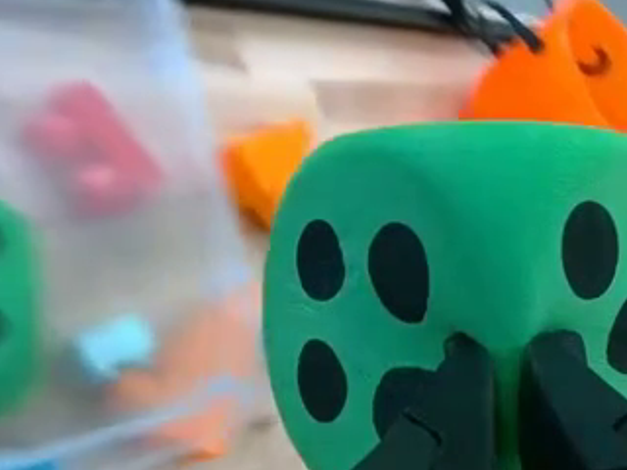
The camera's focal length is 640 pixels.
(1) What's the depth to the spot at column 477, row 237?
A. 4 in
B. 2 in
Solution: A
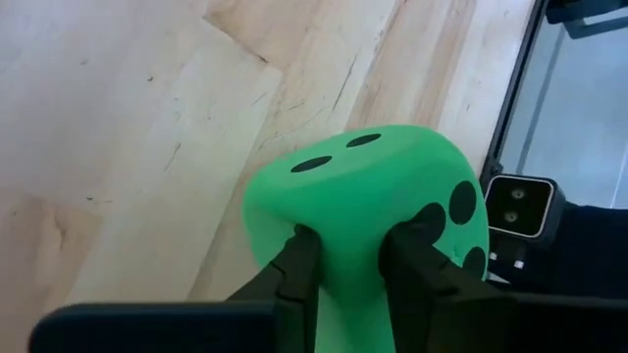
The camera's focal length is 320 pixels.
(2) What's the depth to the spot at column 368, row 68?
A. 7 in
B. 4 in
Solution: A
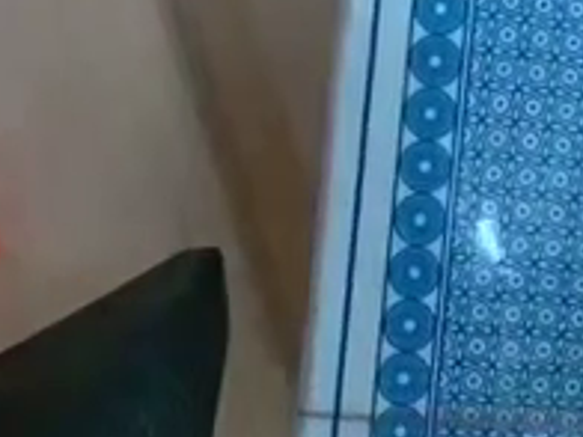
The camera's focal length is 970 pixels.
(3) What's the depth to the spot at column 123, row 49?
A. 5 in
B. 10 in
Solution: A
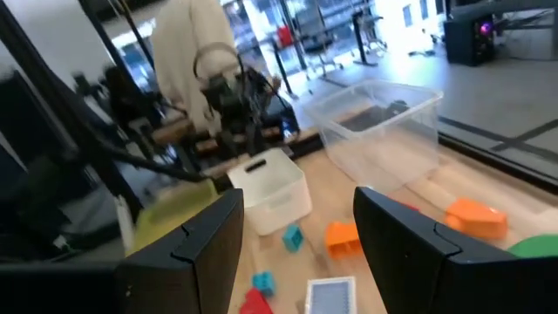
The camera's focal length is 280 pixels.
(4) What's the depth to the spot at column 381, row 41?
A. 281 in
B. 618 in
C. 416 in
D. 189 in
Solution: D
